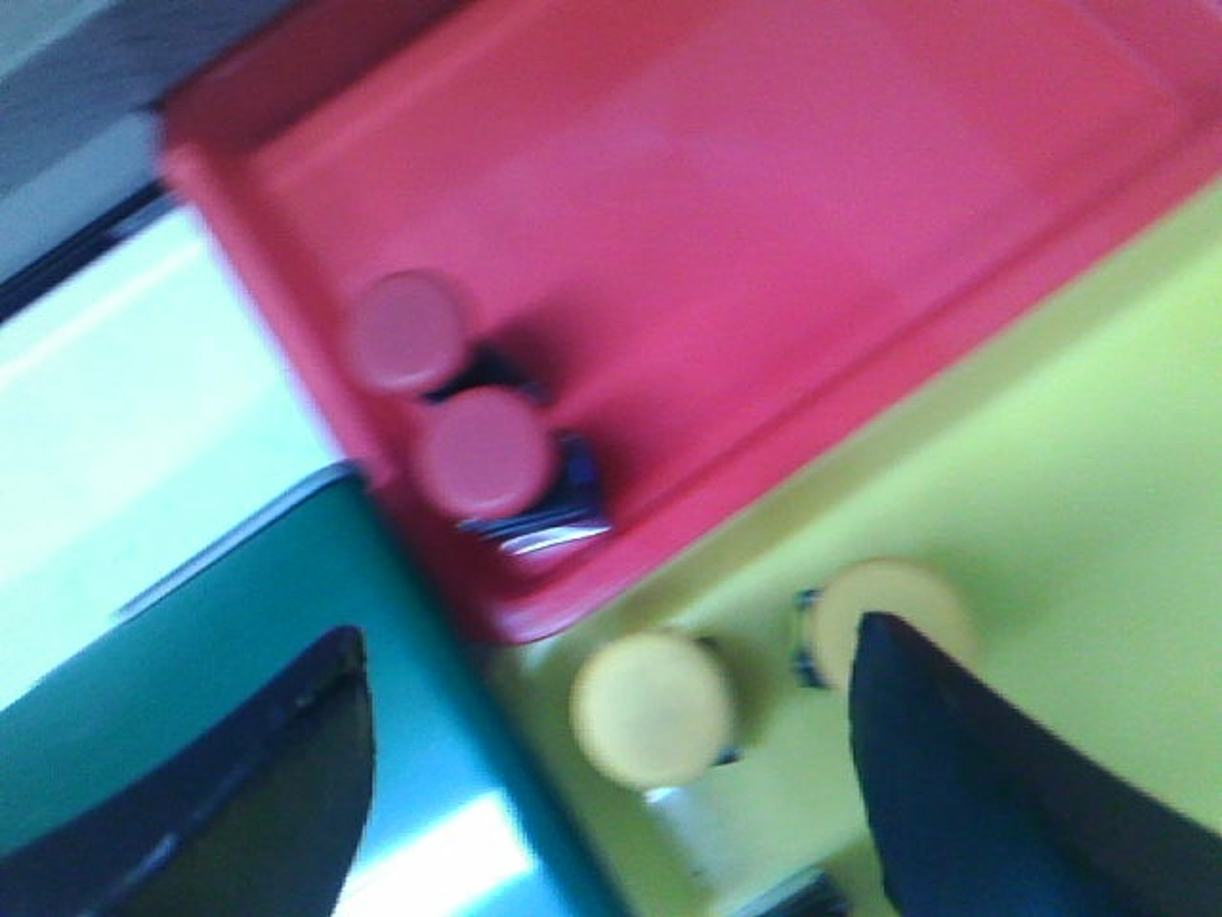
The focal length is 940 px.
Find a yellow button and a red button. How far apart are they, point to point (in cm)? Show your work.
Yellow button: at (652, 705), depth ≈ 23.3 cm
Red button: at (485, 459), depth ≈ 25.3 cm
Offset across the image ≈ 7.5 cm
Depth offset = 25.3 - 23.3 = 2.0 cm
Total distance = √(offset across the image² + depth offset²) = √(7.5² + 2.0²) = 7.8 cm
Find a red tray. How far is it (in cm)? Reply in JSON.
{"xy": [736, 218], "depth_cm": 34.2}
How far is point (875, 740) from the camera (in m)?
0.11
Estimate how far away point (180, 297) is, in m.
0.38
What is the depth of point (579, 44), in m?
0.37
